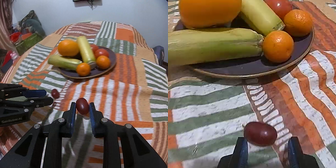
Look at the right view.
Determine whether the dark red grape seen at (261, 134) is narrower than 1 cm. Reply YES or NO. NO.
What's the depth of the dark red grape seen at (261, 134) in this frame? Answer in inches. Around 5 in.
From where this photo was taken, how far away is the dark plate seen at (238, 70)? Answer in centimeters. Around 17 cm.
